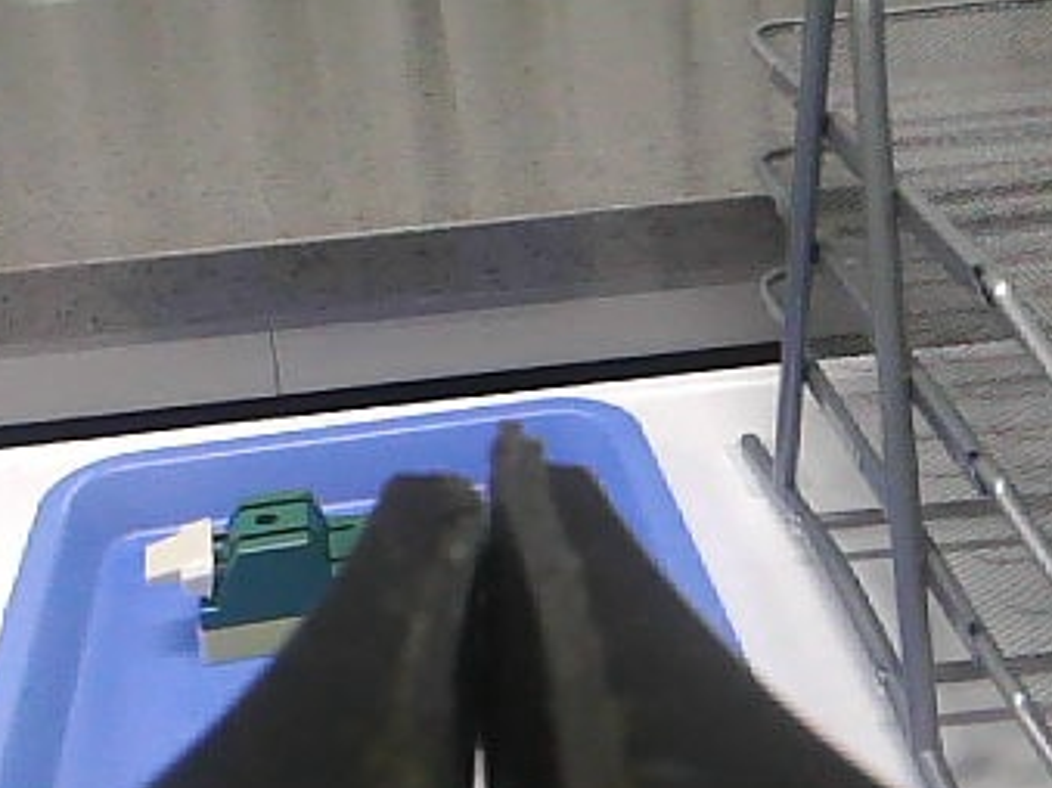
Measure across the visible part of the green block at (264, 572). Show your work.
True span: about 5.6 cm
Edge pixels: (228, 628), (310, 501)
Apparent span = sqrt((310 - 228)^2 + (628 - 501)^2) = 151 px
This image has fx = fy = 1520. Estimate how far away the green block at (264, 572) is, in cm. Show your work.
Distance from the camera = focal length * true span / apparent span = 1520 * 5.6 / 151 = 56.4 cm
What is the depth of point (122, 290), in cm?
73.5
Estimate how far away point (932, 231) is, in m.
0.442
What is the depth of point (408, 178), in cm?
80.6
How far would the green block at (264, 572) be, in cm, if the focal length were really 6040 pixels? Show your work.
Distance from the camera = focal length * true span / apparent span = 6040 * 5.6 / 151 = 224.0 cm
